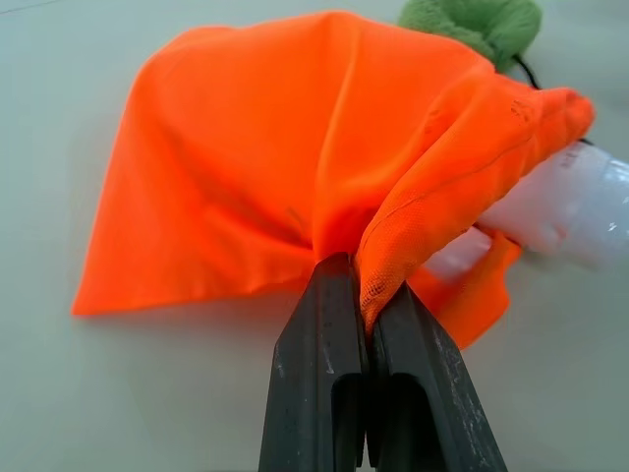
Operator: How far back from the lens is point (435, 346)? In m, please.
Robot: 0.063
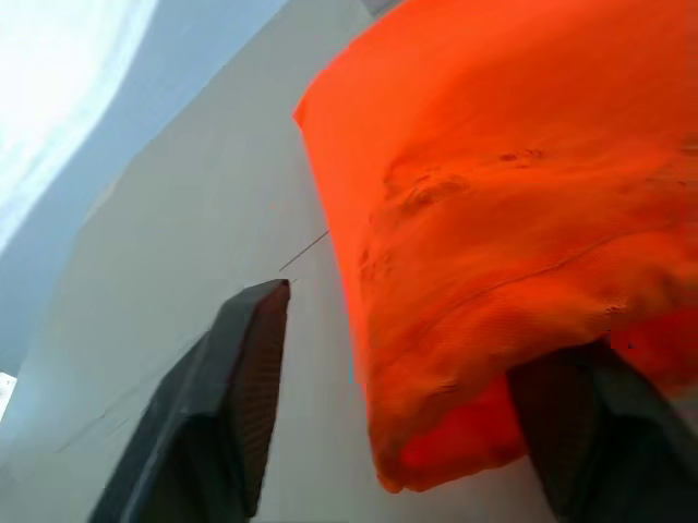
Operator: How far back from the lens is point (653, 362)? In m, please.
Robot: 0.071
